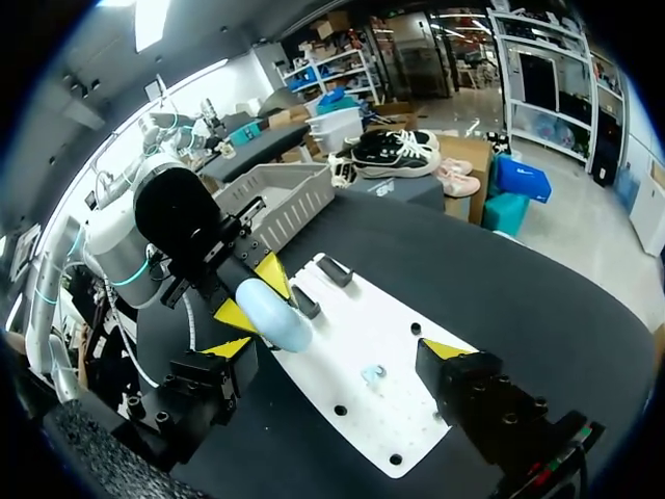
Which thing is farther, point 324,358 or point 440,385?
point 324,358

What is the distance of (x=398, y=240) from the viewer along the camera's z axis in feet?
1.098

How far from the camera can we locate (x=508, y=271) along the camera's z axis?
232 mm

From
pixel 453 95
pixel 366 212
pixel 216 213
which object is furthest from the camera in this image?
pixel 453 95

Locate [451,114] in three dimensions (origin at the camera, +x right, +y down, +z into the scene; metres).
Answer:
(1.880, -2.405, 2.652)

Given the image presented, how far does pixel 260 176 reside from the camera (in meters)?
0.639

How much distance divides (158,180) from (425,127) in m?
3.271

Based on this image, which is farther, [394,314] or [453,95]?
[453,95]

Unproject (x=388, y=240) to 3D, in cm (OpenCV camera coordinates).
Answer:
(8.1, -3.2, 34.2)

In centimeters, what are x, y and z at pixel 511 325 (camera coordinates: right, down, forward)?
(20.5, 7.6, 18.9)

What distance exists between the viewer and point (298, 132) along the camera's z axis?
1.267 m

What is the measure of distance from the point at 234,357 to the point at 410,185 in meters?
0.675

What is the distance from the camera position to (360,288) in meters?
0.290

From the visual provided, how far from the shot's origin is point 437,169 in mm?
695

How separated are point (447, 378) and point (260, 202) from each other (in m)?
0.197

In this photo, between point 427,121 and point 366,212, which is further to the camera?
point 427,121

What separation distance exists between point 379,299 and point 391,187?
490 millimetres

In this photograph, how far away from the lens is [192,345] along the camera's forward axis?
0.322 metres

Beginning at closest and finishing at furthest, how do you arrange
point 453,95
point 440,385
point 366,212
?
point 440,385
point 366,212
point 453,95

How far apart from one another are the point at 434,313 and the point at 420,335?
0.037m

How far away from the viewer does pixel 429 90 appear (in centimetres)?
340.0

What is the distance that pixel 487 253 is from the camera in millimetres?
262

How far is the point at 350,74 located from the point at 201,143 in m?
2.972
